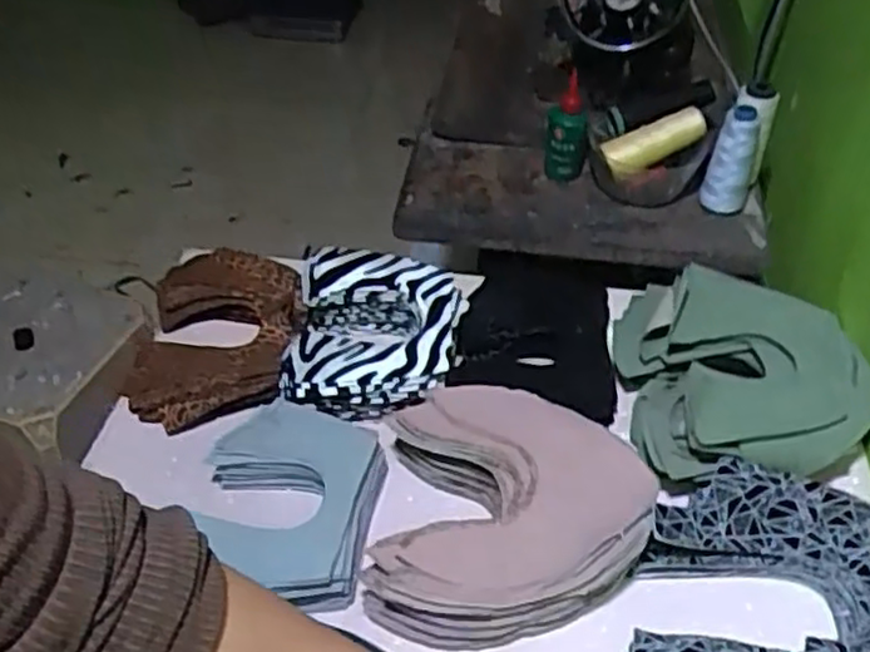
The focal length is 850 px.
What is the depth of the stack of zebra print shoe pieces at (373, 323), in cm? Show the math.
Opposite edges: (391, 253), (354, 421)
True span ≈ 14.6 cm
Span in the image = sqrt((391 - 354)^2 + (421 - 253)^2) = 172 px
Depth = focal length * true span / span in the image = 850 * 14.6 / 172 = 72.2 cm
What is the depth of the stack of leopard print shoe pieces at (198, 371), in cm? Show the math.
Opposite edges: (231, 248), (171, 436)
True span ≈ 17.3 cm
Span in the image = sqrt((231 - 171)^2 + (436 - 248)^2) = 197 px
Depth = focal length * true span / span in the image = 850 * 17.3 / 197 = 74.6 cm
